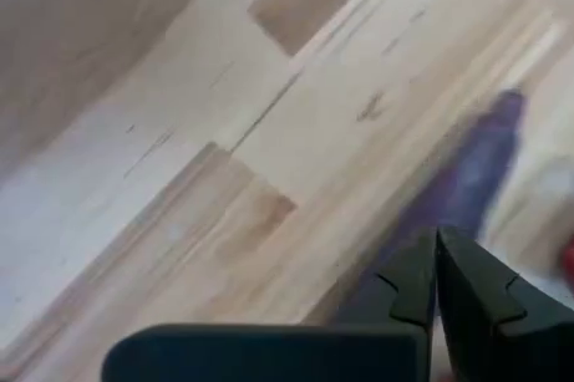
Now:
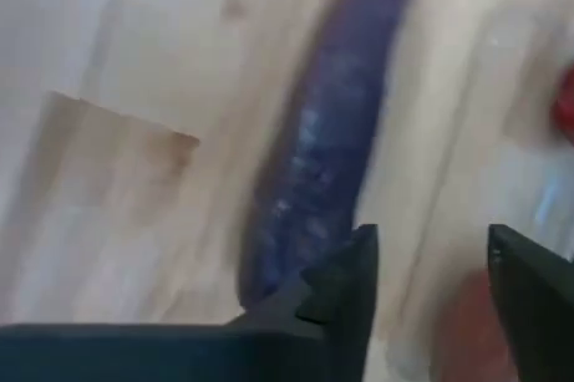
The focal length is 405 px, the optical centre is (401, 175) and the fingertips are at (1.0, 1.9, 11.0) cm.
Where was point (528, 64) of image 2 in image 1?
[555, 214]
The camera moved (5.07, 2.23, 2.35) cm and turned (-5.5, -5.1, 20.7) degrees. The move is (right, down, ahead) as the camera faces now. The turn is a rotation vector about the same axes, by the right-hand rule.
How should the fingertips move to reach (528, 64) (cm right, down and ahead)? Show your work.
Same point in image 1: (555, 214)
Lens distortion: small
Corrected for the turn = (555, 214) rotated by (5.5, 5.1, -20.7) degrees = (594, 111)
Disparity in x = 594 - 528 = 66 px
Pixels from centre = 594 - 401 = 193 px
Depth = (focal length * move right - pixels from centre * move ahead) / disparity = (405 * 5.07 - 193 * 2.35) / 66 = (2053.35 - 453.55) / 66 = 1599.8 / 66 = 24.2 cm
Right of the camera = (x - centre x) * depth / focal length = (528 - 401) * 24.2 / 405 = 7.6 cm
Down from the camera = (y - centre y) * depth / focal length = (64 - 175) * 24.2 / 405 = -6.6 cm
From the fingertips = (right, down, depth) - fingertips = (7.6, -6.6, 24.2) - (1.0, 1.9, 11.0) = (6.6, -8.5, 13.2) cm
Between the fingers? no
